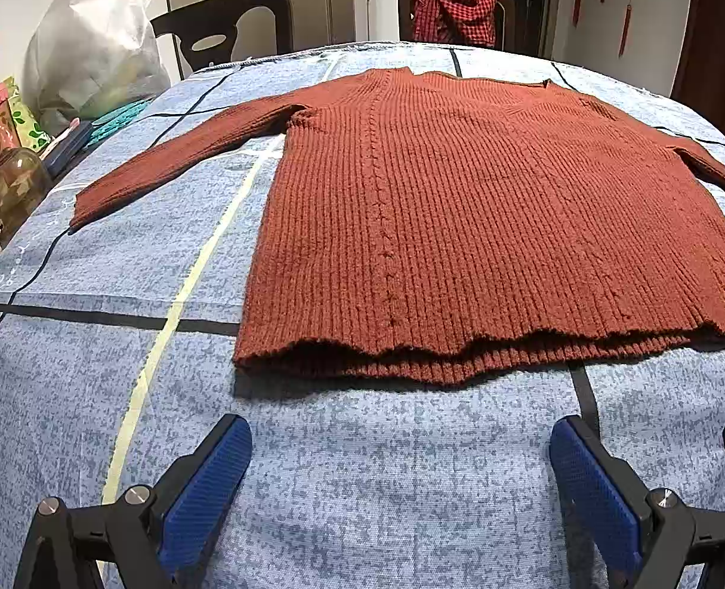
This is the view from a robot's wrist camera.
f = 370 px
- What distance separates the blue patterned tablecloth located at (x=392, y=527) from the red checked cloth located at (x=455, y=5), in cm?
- 128.8 centimeters
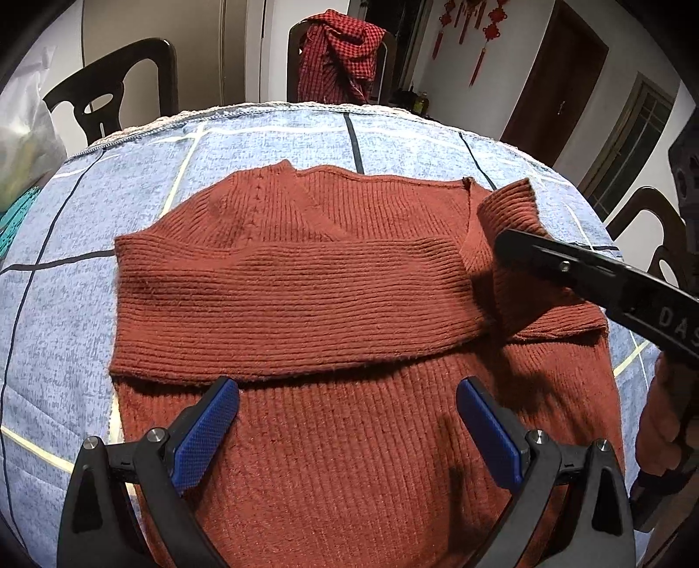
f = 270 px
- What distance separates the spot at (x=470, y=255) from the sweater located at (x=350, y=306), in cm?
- 10.5 centimeters
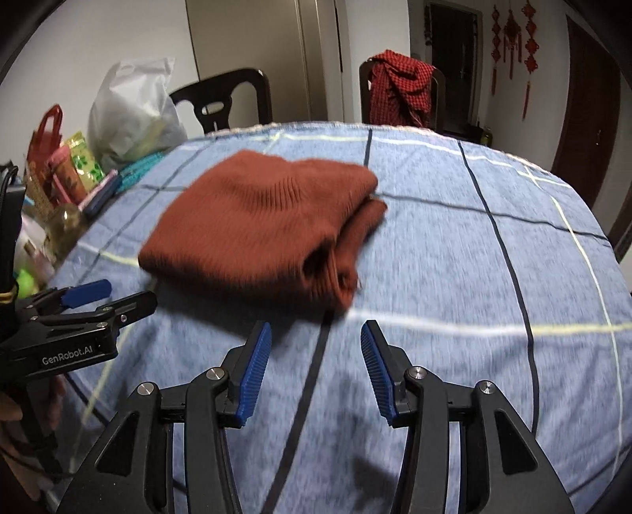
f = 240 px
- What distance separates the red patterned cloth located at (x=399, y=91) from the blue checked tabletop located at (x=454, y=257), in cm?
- 95.7 centimeters
